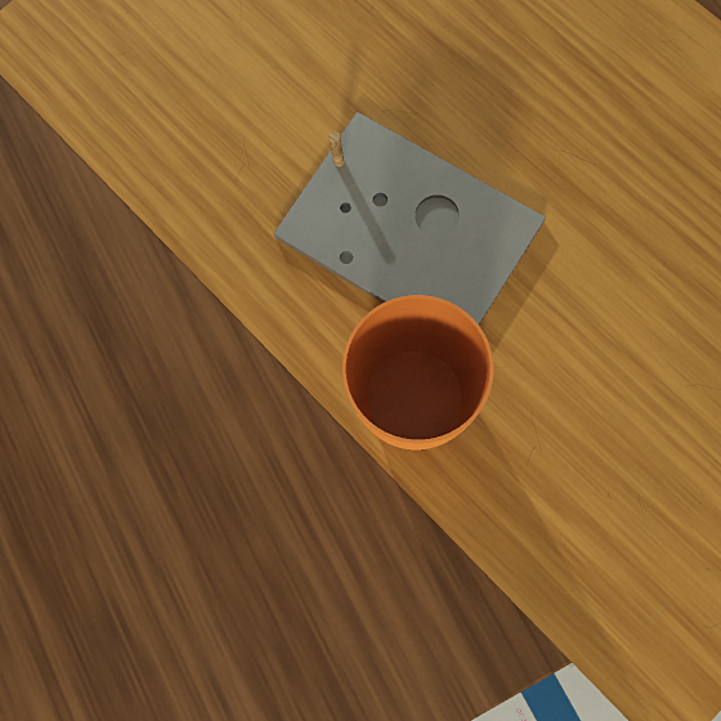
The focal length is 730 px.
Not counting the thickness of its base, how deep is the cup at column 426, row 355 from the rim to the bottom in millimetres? 93
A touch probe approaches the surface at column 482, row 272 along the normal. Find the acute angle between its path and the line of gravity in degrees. 0
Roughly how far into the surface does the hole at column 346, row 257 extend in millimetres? 4
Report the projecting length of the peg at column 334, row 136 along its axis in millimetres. 32
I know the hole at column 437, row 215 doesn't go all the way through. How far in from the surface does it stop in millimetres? 4
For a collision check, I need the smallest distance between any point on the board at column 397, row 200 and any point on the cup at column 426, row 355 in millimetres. 10
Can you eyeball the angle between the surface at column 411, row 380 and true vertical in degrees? 90
